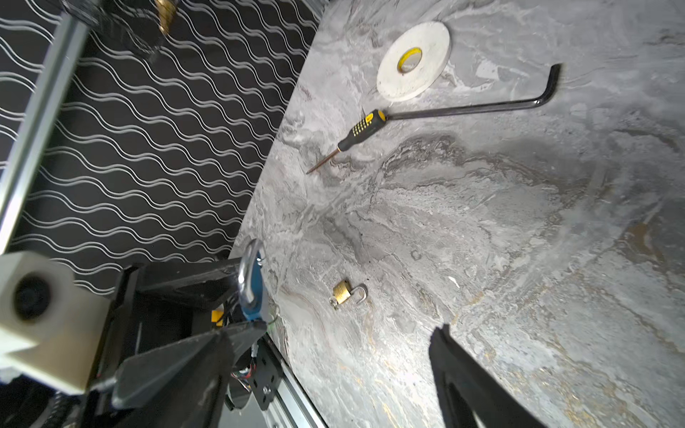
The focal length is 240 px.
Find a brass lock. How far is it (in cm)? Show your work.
Location: (343, 290)
Edges: (333, 296), (366, 288)
Size in the image = √((366 - 333)² + (296 - 288)²) = 34 px
Actual size ≈ 5.1 cm
Distance = focal length × actual size / size in the image = 240 × 5.1 / 34 = 36.0 cm
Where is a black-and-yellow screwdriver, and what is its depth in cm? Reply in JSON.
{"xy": [374, 121], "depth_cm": 37.2}
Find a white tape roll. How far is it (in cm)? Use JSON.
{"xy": [415, 60], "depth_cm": 37.6}
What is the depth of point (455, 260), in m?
0.269
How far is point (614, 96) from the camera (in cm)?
21.5
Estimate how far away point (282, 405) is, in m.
0.382
